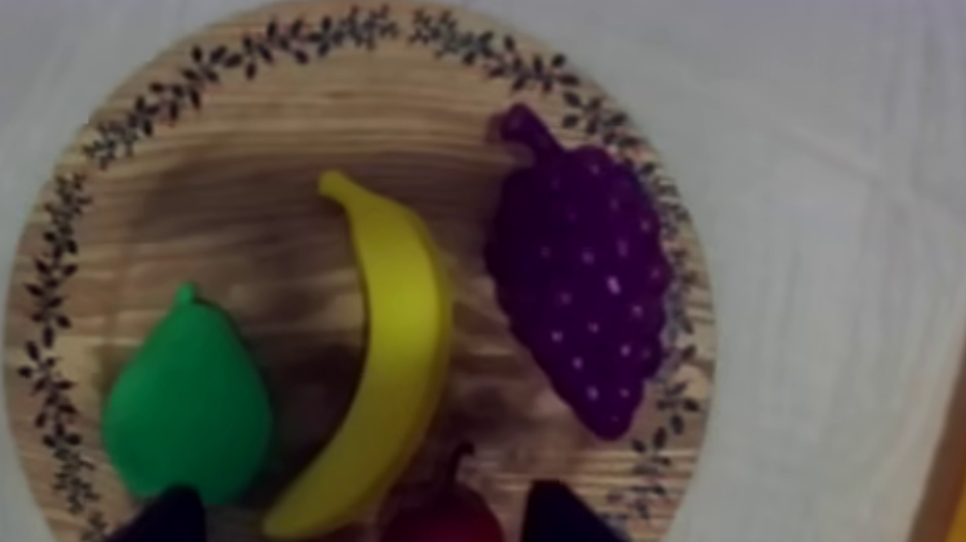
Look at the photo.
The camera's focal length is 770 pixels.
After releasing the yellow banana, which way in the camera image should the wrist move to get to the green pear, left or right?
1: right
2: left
2
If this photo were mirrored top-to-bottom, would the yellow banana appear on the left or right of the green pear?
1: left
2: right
2
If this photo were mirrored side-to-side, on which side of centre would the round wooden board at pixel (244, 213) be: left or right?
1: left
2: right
2
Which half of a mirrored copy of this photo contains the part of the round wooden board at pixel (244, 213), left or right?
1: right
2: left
1
